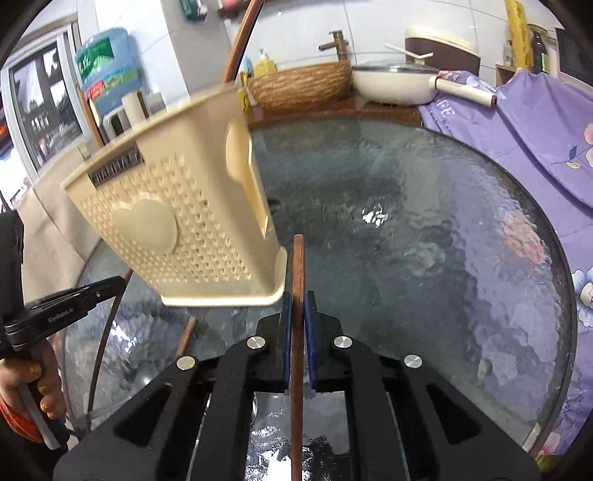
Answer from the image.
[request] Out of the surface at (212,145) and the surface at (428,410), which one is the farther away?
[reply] The surface at (212,145)
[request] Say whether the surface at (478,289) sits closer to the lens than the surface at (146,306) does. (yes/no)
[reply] Yes
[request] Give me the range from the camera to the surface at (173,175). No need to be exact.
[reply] About 101 mm
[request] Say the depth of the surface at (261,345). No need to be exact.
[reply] About 75 mm
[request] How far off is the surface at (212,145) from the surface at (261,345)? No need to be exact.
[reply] About 87 mm
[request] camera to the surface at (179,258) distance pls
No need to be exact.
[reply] About 150 mm
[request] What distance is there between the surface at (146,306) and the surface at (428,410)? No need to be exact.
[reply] About 269 mm
